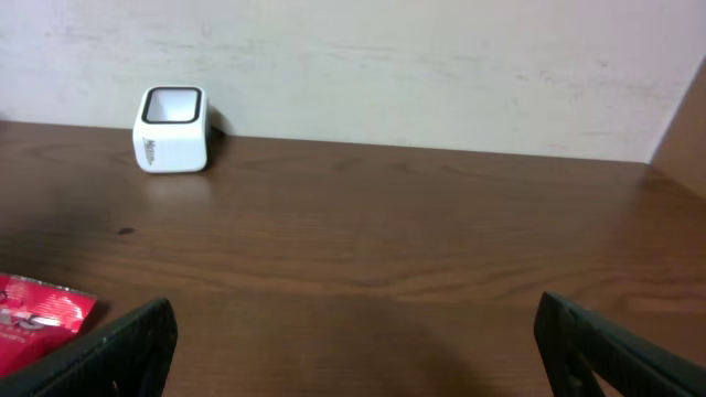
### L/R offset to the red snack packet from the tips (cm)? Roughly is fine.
23 cm left

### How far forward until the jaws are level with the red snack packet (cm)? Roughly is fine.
13 cm

